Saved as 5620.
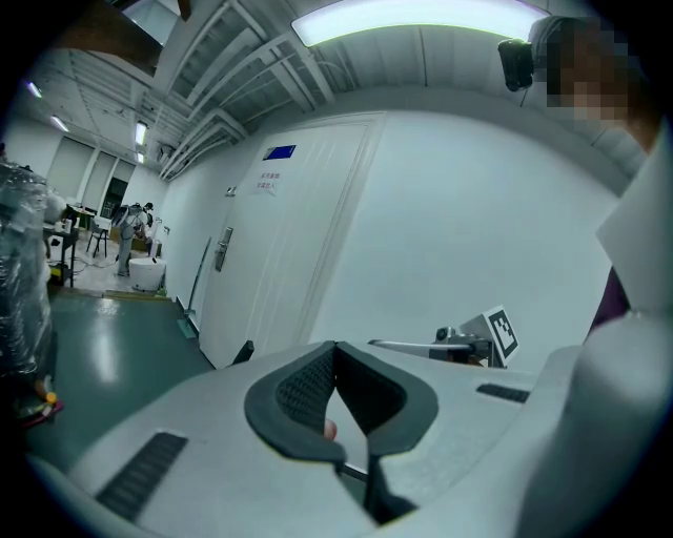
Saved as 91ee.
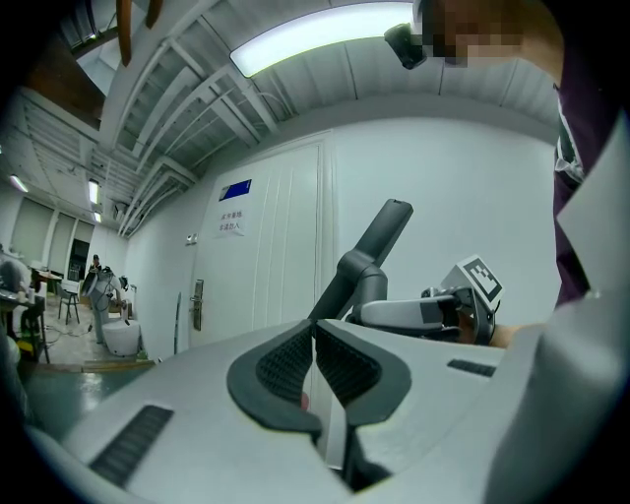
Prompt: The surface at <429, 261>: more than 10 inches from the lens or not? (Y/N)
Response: Y

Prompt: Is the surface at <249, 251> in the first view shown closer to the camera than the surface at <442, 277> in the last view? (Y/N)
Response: N

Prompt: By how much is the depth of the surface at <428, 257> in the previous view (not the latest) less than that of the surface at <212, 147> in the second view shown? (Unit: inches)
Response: 27 inches

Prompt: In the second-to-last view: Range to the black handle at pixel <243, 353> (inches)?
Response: approx. 16 inches

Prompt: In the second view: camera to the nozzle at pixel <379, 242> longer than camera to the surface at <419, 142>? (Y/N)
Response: N

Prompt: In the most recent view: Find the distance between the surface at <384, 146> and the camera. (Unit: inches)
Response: approx. 28 inches

